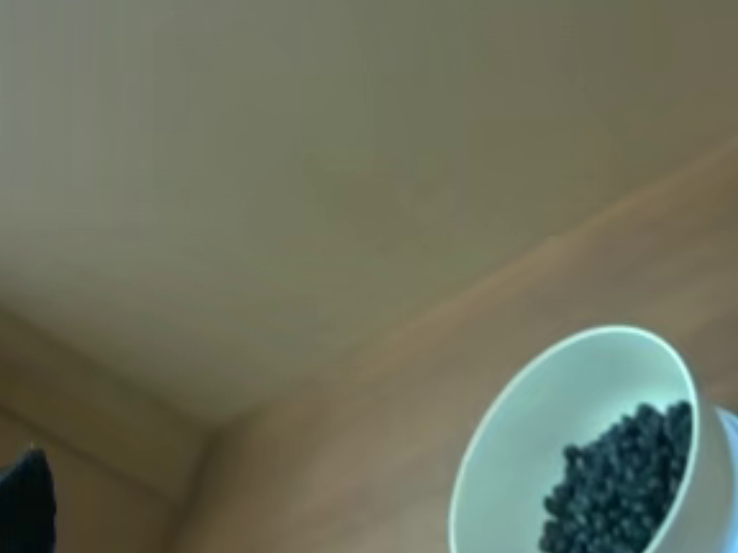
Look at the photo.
Determine whether the spot at (x=508, y=206) is positioned at a distance of less than 1000 millimetres from the camera.
Yes.
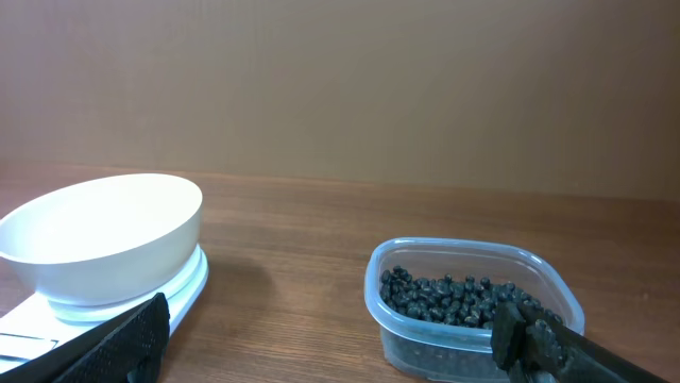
Determine whether the spot at (x=435, y=350) is positioned at a distance of less than 150 millimetres from the camera.
No.
